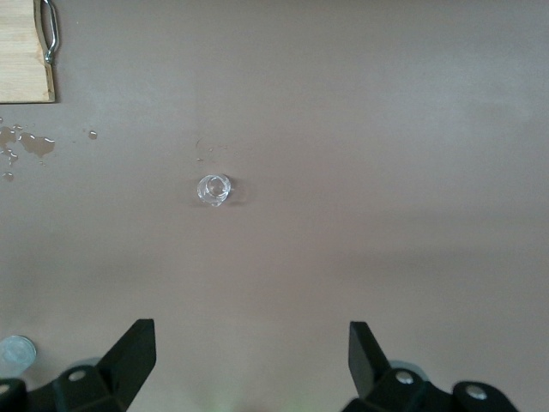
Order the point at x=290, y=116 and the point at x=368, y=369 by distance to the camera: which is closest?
the point at x=368, y=369
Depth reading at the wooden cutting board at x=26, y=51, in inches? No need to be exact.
21 in
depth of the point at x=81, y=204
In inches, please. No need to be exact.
23 in
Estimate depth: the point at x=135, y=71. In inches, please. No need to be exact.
22 in
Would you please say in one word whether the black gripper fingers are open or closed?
Open
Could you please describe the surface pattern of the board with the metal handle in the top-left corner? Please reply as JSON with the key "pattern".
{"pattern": "wood grain"}
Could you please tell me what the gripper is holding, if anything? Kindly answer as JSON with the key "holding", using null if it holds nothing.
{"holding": null}
